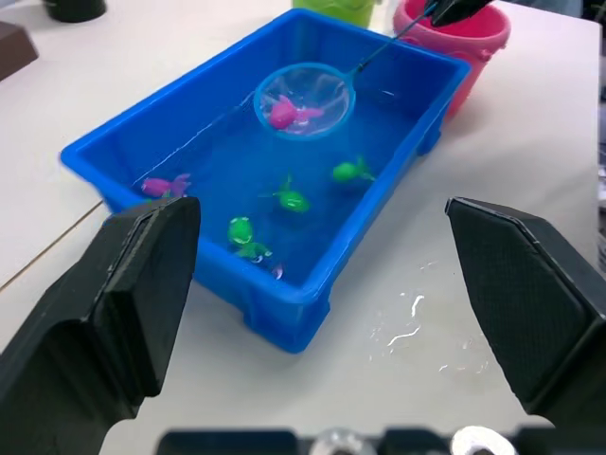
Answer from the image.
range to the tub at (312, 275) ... 194 millimetres.
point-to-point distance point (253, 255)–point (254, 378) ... 84 millimetres.
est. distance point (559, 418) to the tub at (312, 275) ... 136 millimetres.
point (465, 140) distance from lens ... 379 millimetres.
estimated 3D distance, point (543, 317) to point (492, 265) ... 16 millimetres.
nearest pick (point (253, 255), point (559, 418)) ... Point (559, 418).
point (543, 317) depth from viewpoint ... 64 millimetres.
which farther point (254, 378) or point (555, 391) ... Point (254, 378).
